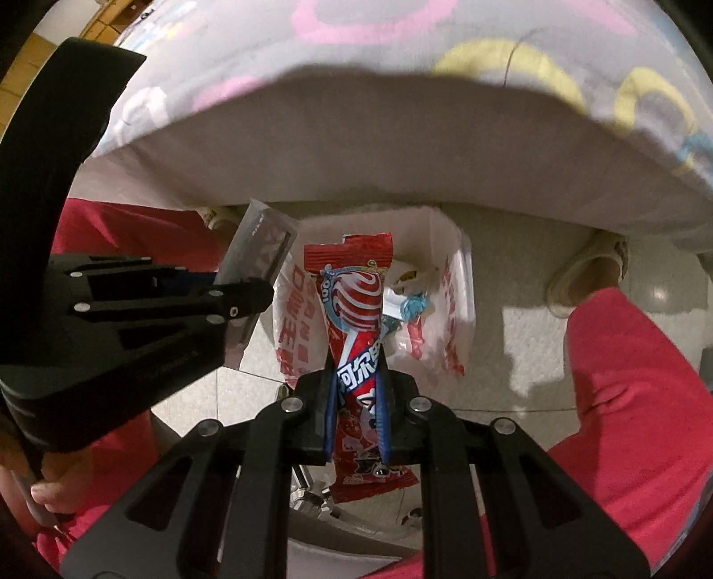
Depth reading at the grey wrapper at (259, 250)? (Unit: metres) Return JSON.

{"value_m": 0.143}

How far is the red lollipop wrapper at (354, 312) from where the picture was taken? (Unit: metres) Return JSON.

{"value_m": 0.103}

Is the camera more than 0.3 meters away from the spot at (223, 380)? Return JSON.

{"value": true}

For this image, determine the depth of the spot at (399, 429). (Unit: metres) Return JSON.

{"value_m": 0.069}

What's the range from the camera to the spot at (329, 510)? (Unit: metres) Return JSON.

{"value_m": 0.371}

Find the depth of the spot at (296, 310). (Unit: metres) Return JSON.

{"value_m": 0.360}

